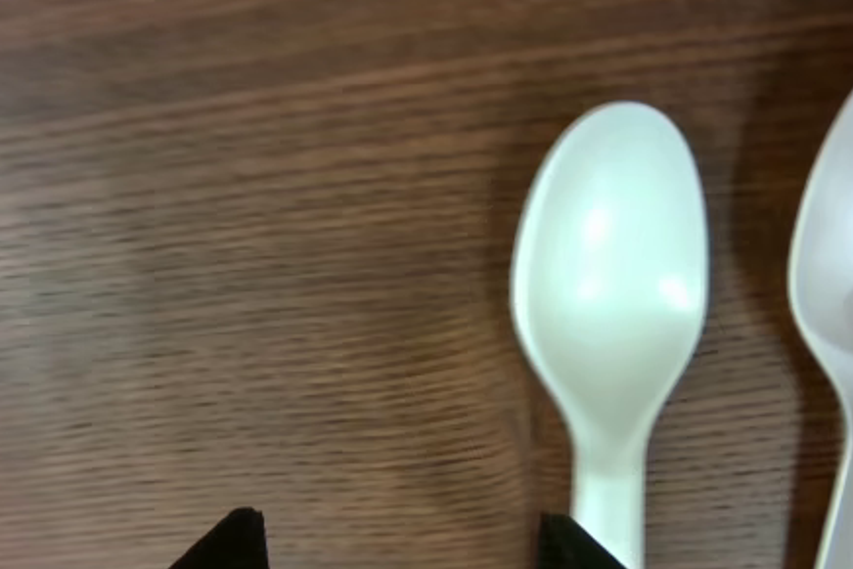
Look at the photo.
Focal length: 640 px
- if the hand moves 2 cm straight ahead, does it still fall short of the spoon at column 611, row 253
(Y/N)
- Y
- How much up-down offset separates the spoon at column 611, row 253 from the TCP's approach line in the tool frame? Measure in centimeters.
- The spoon at column 611, row 253 is 3.4 cm up.
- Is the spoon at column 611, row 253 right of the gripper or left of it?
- Right for the spoon at column 611, row 253.
